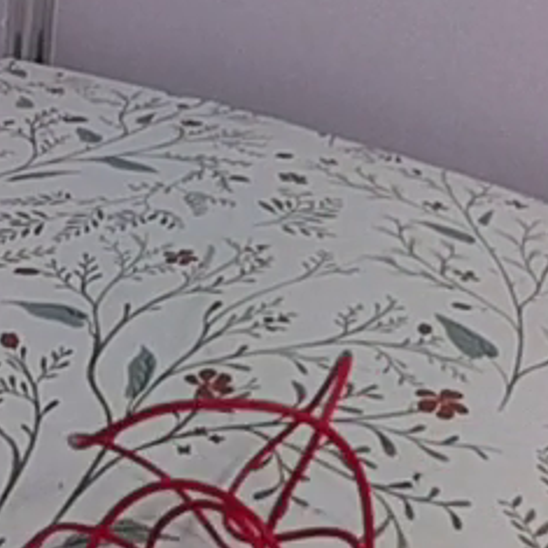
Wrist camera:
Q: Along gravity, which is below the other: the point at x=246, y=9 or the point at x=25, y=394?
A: The point at x=25, y=394.
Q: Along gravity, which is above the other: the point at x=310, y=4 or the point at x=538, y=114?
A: The point at x=310, y=4.
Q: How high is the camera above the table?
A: 13.9 cm.
